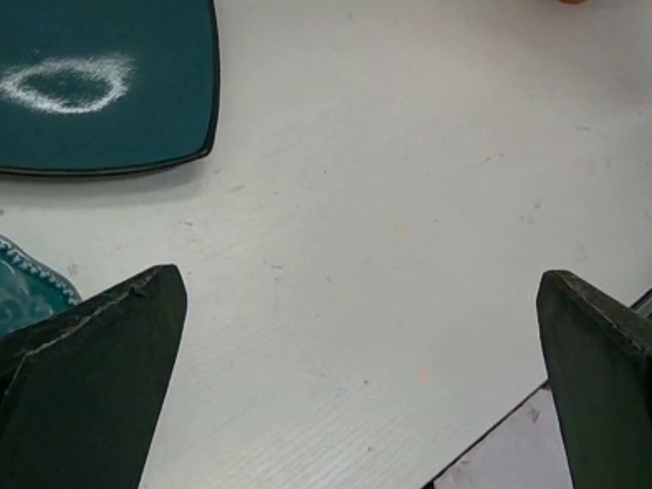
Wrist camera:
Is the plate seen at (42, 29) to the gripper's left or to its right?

left

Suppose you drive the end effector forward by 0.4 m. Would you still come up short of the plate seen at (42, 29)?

no

